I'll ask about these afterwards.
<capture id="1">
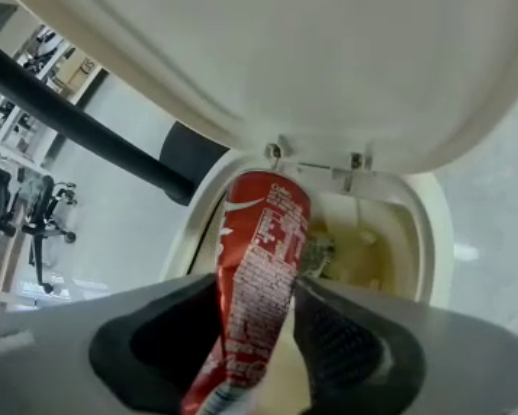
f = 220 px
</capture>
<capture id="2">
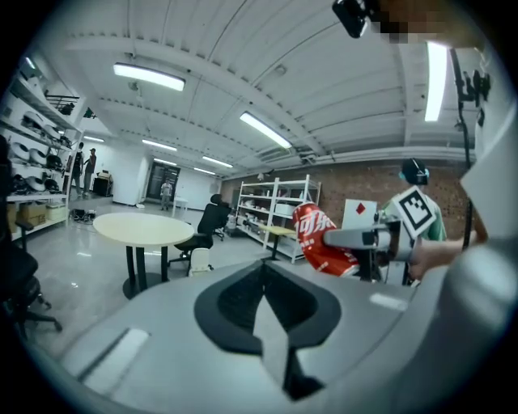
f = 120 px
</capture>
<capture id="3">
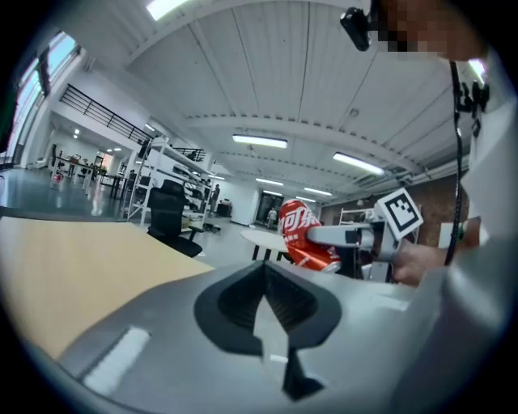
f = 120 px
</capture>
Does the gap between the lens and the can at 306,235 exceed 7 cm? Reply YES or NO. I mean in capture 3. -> YES
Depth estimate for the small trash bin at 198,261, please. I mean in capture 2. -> Approximately 95.5 cm.
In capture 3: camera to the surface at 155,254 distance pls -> I'd say 50.3 cm.
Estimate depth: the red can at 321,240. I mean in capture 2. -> It's roughly 17.2 cm from the lens.
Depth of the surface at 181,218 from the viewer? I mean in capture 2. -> About 413.9 cm from the camera.
